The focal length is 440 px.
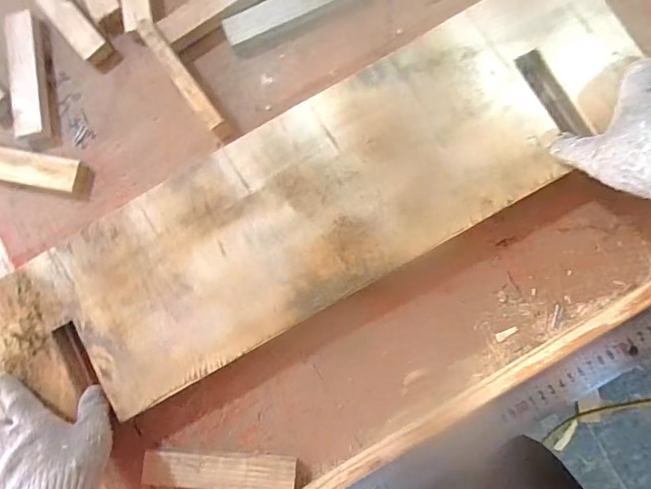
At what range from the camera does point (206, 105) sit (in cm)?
47.5

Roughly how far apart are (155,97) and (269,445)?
41.4cm

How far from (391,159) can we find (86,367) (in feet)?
1.267

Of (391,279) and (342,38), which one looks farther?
(342,38)

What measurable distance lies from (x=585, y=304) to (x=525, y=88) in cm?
22.6

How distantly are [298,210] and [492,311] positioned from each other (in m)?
0.225

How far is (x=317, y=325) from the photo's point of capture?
0.458 metres

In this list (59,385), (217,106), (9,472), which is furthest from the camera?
(217,106)

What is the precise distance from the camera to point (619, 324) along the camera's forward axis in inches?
15.54

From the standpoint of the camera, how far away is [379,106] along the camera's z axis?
1.493 ft

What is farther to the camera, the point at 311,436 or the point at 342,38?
the point at 342,38

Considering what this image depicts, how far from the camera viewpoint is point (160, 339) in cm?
43.6

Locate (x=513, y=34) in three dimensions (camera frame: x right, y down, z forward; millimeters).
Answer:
(190, -212, 458)

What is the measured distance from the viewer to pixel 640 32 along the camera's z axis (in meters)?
0.482

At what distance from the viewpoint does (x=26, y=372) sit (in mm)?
439

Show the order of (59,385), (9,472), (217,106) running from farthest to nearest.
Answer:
(217,106) → (59,385) → (9,472)

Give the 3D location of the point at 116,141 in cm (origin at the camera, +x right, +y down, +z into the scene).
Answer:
(-24.8, -12.0, 51.4)

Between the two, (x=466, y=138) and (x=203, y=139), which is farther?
(x=203, y=139)

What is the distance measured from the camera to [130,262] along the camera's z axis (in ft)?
1.469

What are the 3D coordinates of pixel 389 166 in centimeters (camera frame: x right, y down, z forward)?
(6.4, -7.8, 44.6)

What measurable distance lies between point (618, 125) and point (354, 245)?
251mm

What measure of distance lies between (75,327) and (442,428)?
384 millimetres

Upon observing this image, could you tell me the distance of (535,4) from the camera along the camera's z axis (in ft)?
1.512
